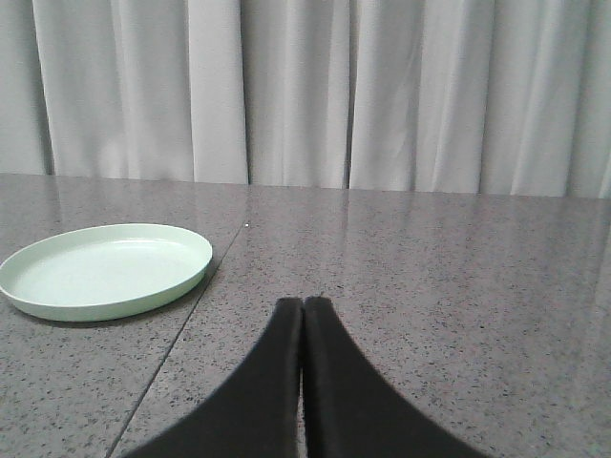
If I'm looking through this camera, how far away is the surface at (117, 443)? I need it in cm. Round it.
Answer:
roughly 26 cm
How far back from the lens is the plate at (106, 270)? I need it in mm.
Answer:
roughly 458 mm
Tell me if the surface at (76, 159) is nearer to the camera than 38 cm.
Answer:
no
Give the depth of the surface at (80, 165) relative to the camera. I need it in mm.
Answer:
roughly 816 mm
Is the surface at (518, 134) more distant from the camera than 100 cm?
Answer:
no
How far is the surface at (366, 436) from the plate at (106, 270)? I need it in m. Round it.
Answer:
roughly 0.44 m
